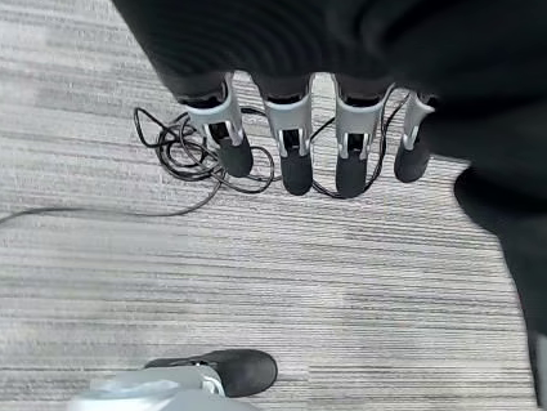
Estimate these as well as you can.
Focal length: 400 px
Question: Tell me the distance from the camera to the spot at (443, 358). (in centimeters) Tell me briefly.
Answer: It's 62.7 cm away.

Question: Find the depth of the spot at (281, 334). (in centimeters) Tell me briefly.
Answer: It's about 60.9 cm away.

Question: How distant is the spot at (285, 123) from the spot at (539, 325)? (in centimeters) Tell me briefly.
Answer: About 11.6 cm.

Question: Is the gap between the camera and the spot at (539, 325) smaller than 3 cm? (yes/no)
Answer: no

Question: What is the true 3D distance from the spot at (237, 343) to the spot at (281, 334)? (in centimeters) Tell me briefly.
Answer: Estimated: 6.6 cm.

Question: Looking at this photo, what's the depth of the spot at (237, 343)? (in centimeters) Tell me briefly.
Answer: About 60.2 cm.

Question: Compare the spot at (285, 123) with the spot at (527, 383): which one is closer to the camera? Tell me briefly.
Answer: The spot at (285, 123) is the nearer one.

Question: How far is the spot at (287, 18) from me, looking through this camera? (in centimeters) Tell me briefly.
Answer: Its depth is about 7.8 cm.

